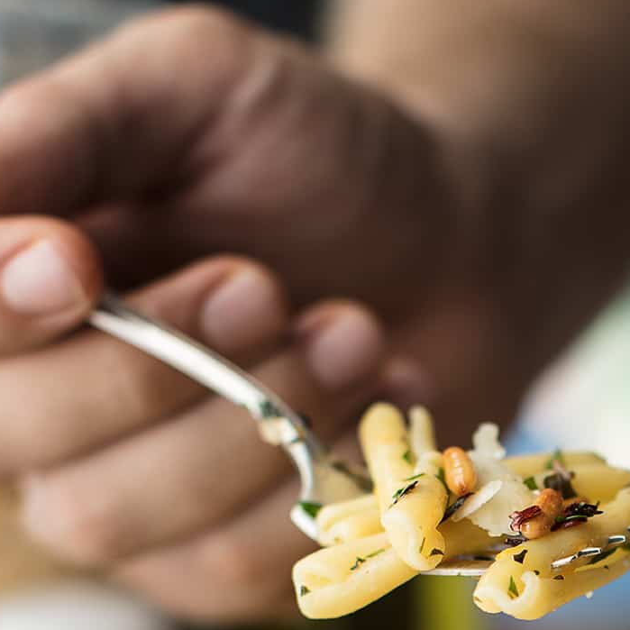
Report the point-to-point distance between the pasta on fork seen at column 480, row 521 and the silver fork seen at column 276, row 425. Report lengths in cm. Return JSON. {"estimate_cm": 6.0}
